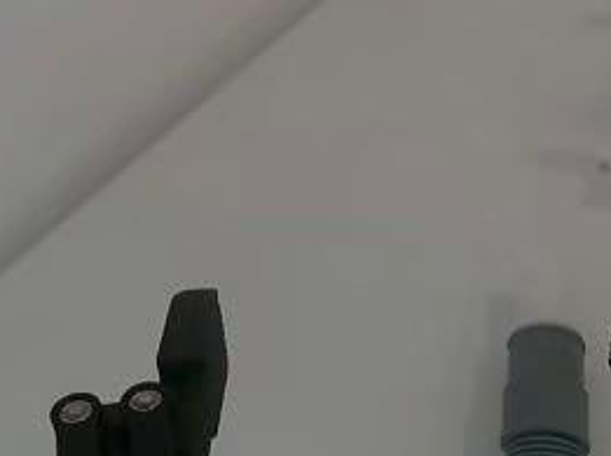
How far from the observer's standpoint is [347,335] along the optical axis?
0.334 meters

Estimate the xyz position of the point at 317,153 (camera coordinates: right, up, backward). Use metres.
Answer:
(0.006, 0.032, -0.398)

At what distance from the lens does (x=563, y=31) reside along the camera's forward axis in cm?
39.7

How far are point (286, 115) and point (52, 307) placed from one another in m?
0.129

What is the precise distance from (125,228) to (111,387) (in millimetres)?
80

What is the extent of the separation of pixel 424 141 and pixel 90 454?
0.867ft

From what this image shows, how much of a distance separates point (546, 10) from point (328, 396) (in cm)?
20.7

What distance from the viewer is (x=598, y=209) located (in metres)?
0.336

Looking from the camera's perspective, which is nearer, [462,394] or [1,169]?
[462,394]

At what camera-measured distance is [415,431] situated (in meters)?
0.302

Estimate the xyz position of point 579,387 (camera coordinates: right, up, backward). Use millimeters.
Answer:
(82, -47, -271)

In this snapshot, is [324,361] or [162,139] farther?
[162,139]

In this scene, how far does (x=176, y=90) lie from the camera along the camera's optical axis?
1.480 ft

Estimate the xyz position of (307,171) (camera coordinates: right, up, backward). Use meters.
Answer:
(0.002, 0.024, -0.392)

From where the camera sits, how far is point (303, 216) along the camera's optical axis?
1.233 ft

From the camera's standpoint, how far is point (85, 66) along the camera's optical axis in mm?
410

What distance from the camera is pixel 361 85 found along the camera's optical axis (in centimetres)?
41.7

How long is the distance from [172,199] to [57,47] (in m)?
0.080

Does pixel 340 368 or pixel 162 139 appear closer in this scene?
pixel 340 368

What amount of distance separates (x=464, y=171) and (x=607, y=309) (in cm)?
8.6

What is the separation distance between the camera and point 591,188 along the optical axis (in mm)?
343
